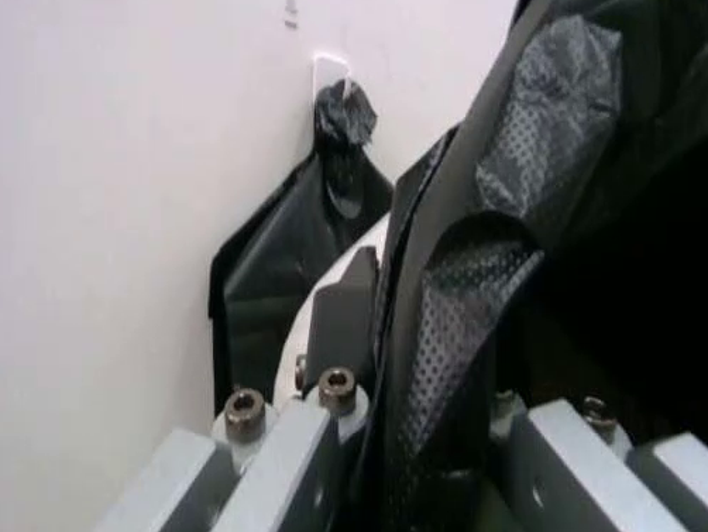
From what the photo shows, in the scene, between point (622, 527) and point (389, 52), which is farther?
point (389, 52)

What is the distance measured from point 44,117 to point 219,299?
0.614 feet

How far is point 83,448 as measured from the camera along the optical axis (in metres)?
0.388

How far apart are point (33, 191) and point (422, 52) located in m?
0.473

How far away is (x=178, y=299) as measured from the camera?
0.439 m

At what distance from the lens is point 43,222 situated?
1.246 ft

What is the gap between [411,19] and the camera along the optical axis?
0.620m

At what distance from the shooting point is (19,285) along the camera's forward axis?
368mm

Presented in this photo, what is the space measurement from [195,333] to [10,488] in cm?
17.2

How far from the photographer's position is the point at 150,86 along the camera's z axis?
0.434 meters

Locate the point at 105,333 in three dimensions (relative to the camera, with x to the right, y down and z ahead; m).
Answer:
(-0.222, 0.045, 0.402)

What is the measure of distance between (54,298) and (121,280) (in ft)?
0.177

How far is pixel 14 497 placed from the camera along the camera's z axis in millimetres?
360

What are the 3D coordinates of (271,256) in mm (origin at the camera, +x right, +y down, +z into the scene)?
(-83, -8, 460)

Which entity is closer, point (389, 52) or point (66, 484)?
point (66, 484)

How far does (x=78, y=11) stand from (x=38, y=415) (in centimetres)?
26.5

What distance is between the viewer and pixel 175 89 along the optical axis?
0.447 metres

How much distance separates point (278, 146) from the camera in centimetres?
50.5

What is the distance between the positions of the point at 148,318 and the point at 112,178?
0.330 ft

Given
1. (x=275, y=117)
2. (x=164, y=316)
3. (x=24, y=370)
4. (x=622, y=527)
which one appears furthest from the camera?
(x=275, y=117)

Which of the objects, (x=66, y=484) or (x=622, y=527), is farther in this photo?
(x=66, y=484)

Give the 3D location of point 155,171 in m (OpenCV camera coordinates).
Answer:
(-0.189, -0.068, 0.433)

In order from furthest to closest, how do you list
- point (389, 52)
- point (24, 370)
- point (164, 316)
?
1. point (389, 52)
2. point (164, 316)
3. point (24, 370)
